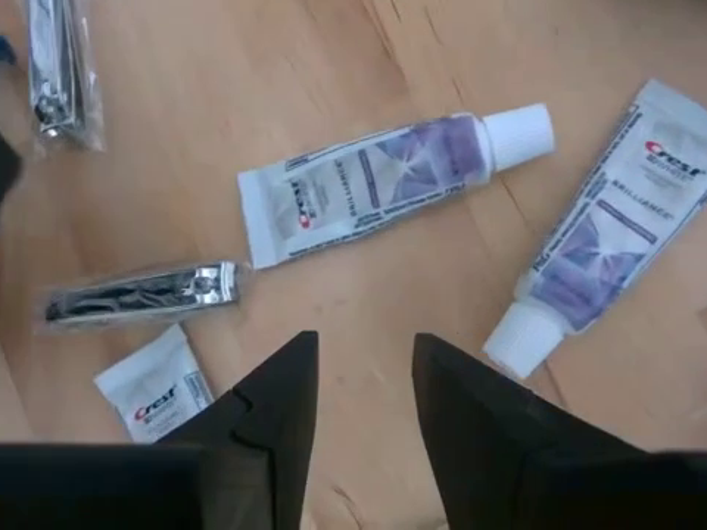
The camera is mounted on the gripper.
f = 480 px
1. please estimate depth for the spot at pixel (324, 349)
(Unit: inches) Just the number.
6.5
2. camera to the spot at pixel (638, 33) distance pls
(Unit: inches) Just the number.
6.2
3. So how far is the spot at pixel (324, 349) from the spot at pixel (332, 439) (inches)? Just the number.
1.2
